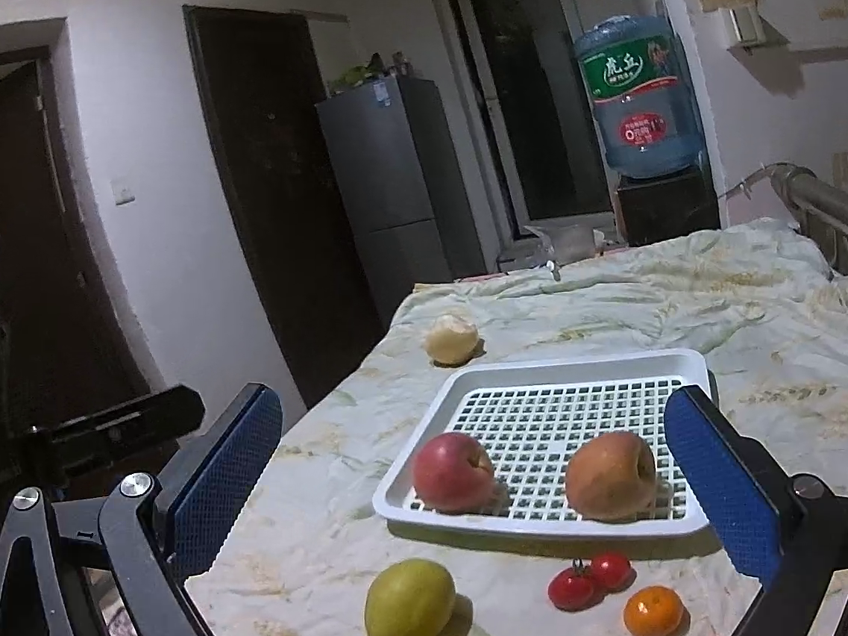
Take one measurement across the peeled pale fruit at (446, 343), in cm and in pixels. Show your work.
Actual size ~ 8.7 cm
Endpoints: (427, 356), (475, 326)
Apparent size = sqrt((475 - 427)**2 + (356 - 326)**2) = 57 px
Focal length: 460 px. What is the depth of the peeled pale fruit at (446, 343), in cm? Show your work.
Depth = focal length * actual size / apparent size = 460 * 8.7 / 57 = 70.2 cm
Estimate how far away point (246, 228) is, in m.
1.800
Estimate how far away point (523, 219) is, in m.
3.033
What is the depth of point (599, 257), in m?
0.813
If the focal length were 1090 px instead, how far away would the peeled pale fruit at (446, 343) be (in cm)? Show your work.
Depth = focal length * actual size / apparent size = 1090 * 8.7 / 57 = 166.4 cm
